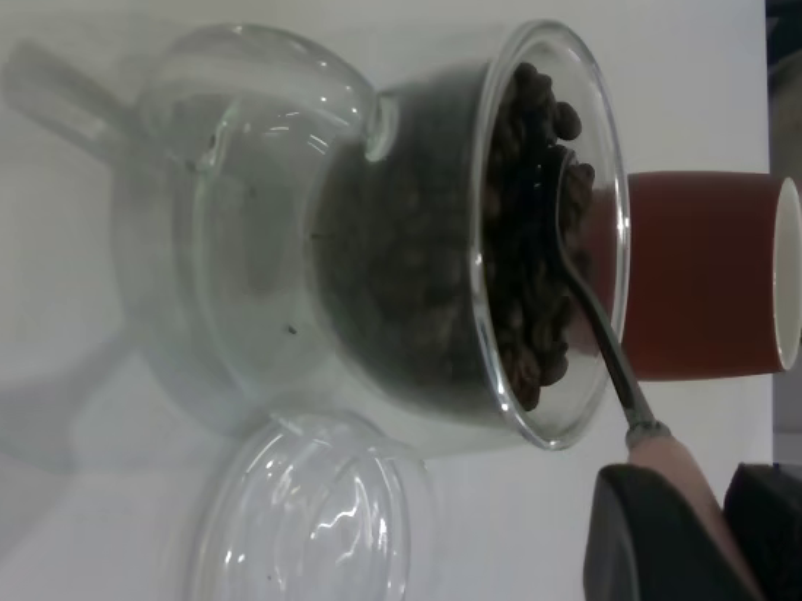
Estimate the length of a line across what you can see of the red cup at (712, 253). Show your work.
True size ≈ 8.3 cm
Edges: (712, 172), (712, 377)
Size in pixels = 377 - 172 = 205 px
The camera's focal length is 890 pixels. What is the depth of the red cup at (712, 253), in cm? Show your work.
Depth = focal length * true size / size in pixels = 890 * 8.3 / 205 = 36.0 cm
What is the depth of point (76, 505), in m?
0.183
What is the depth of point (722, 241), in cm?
34.5
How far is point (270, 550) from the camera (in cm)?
22.9
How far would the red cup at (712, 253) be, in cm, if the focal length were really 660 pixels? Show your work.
Depth = focal length * true size / size in pixels = 660 * 8.3 / 205 = 26.7 cm
